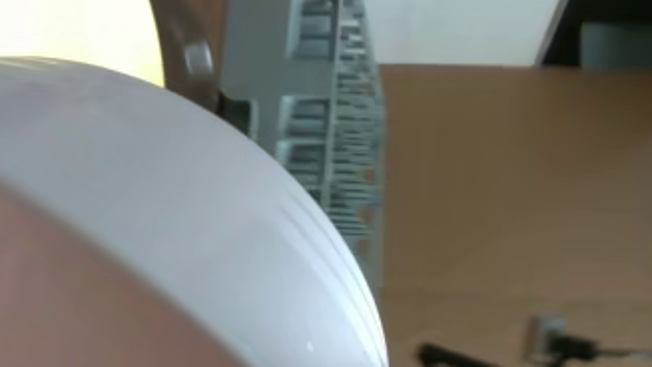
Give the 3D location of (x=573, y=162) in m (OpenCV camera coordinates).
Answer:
(0.437, -0.037, 1.109)

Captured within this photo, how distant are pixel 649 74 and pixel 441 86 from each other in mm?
371

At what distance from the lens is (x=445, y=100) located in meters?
1.16

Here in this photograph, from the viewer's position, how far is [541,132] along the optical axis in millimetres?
1124

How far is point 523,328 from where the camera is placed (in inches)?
42.21

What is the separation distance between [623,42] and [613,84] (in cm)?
10.8

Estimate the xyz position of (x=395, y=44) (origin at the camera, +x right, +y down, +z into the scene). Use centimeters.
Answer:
(12.0, -23.3, 109.1)

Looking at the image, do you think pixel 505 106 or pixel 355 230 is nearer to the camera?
pixel 355 230

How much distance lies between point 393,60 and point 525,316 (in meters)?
0.50

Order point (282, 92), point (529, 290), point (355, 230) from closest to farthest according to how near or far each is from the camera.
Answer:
point (282, 92) → point (355, 230) → point (529, 290)

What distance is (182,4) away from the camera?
46.8cm

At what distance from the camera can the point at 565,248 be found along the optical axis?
108.6 cm

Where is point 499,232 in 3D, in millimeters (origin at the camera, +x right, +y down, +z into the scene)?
(304, 85, 1104)

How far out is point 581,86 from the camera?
1129mm

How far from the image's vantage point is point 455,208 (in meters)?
1.12

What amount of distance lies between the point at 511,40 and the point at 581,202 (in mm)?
305

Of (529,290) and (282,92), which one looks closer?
(282,92)

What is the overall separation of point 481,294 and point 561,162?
0.27m

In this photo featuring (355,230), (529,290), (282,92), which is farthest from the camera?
(529,290)

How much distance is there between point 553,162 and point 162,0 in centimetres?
84.6

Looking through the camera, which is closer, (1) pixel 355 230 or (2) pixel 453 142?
(1) pixel 355 230

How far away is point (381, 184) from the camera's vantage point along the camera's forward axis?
1.05 m

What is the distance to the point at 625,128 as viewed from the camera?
1.11 m
